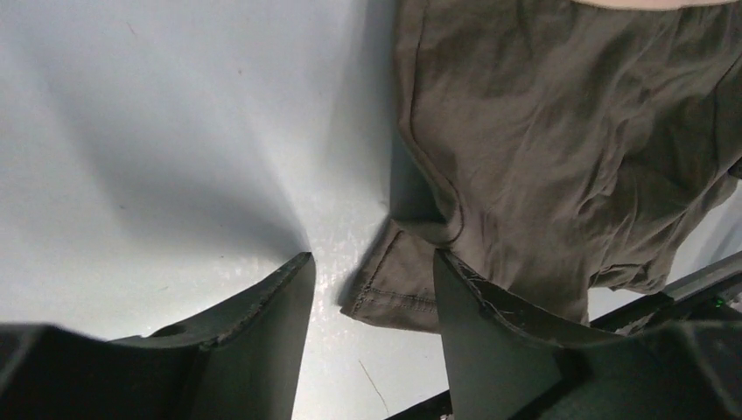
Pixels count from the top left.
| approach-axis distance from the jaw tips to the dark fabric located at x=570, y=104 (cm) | 6.2 |
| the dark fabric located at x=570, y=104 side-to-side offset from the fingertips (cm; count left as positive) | -9.0 |
